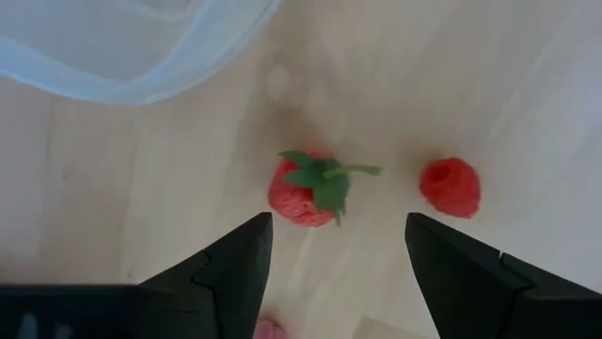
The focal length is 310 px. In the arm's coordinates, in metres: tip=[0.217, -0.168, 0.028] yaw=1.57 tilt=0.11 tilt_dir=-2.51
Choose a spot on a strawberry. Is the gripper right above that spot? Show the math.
Strawberry: at (306, 189)
Where the gripper would land: (331, 210)
Error right in the image ~ -0.010 m
Error up in the image ~ 0.009 m
Image right, in the arm's axes = (cos(yaw), sin(yaw)) = (cos(1.57), sin(1.57)) = (0.001, 1.000)
Image up, in the arm's axes = (-sin(yaw), cos(yaw)) = (-1.000, 0.001)
Move = error right * image right + error up * image up = -0.010 * (0.001, 1.000) + 0.009 * (-1.000, 0.001) = (-0.009, -0.010) m
Goal = tip + move = (0.217, -0.168) + (-0.009, -0.010) = (0.208, -0.178) m
Distance to move = sqrt((-0.009)**2 + (-0.010)**2) = 0.013 m
Lined up (within 0.02 m)? 0.013 < 0.02, so yes
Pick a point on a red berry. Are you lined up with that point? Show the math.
Red berry: at (451, 186)
Where the gripper would land: (331, 210)
Error right in the image ~ 0.049 m
Error up in the image ~ 0.009 m
Image right, in the arm's axes = (cos(yaw), sin(yaw)) = (cos(1.57), sin(1.57)) = (0.001, 1.000)
Image up, in the arm's axes = (-sin(yaw), cos(yaw)) = (-1.000, 0.001)
Move = error right * image right + error up * image up = 0.049 * (0.001, 1.000) + 0.009 * (-1.000, 0.001) = (-0.009, 0.049) m
Goal = tip + move = (0.217, -0.168) + (-0.009, 0.049) = (0.208, -0.119) m
Distance to move = sqrt((-0.009)**2 + 0.049**2) = 0.050 m
Lined up (within 0.02 m)? 0.050 >= 0.02, so no
